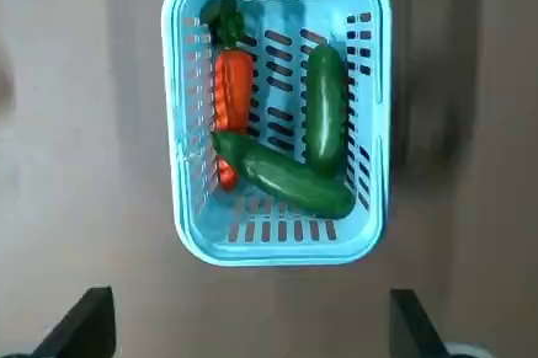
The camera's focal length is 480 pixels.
Tell me the distance from the viewpoint to the basket @ [299, 5]. In cm, please. Just the number.
55.1
The basket @ [299, 5], left or right of the fingertips, and how much in cm? Just the number. Use signs: + is right.
2.9
What's the straight-line gap from fingertip to the green cucumber @ [272, 171] in cm? Just the number.
35.5
Say how the jaws should travel, in their own frame, to arrive at the carrot @ [234, 63]. In cm, please. Just the number. Positive means right and up and forward.
(-4.4, 8.2, 38.3)
